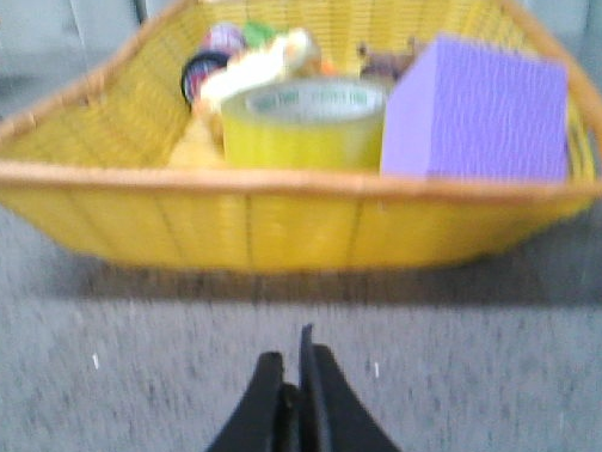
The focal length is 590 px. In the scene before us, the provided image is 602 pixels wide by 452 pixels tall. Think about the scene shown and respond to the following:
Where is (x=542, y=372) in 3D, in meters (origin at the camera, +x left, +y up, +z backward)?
(-0.092, -0.055, -0.226)

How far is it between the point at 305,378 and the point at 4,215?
1.068ft

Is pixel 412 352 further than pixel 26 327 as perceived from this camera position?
No

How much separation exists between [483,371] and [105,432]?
14.2cm

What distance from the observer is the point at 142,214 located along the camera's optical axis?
26.2 centimetres

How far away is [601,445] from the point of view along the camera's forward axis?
0.20 m

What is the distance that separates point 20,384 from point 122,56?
278mm

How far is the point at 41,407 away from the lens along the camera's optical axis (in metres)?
0.22

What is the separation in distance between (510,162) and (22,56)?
698 mm

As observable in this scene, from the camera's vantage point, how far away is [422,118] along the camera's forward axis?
254 millimetres

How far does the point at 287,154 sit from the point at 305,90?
98 mm

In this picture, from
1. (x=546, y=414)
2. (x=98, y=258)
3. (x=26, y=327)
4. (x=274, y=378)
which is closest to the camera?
(x=274, y=378)

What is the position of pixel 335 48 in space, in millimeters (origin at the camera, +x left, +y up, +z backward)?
(-32, 169, -567)

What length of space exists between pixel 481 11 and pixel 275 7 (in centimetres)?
18.6

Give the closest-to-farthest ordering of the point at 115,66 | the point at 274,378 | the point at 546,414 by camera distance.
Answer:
the point at 274,378 < the point at 546,414 < the point at 115,66

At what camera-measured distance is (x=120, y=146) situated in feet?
1.23

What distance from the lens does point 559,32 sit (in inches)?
27.81

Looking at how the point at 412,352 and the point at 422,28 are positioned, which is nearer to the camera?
the point at 412,352

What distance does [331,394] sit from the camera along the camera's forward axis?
0.303 ft

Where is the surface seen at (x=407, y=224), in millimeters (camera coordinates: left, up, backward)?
(-46, 1, -256)

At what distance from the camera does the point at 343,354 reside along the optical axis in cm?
24.0

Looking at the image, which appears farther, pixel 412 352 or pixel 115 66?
pixel 115 66

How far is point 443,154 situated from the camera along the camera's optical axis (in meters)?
0.24
